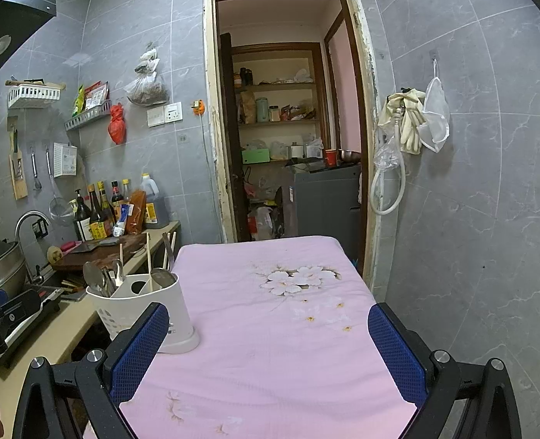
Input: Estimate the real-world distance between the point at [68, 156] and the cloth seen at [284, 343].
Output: approximately 115.8 centimetres
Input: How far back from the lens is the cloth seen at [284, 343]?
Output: approximately 35.1 centimetres
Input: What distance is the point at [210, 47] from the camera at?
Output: approximately 84.3 centimetres
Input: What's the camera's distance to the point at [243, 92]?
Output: approximately 205.2 centimetres
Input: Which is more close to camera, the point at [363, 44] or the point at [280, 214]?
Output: the point at [363, 44]
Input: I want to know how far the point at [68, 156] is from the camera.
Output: approximately 77.7 centimetres
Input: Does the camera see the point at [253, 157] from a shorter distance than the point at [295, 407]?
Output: no
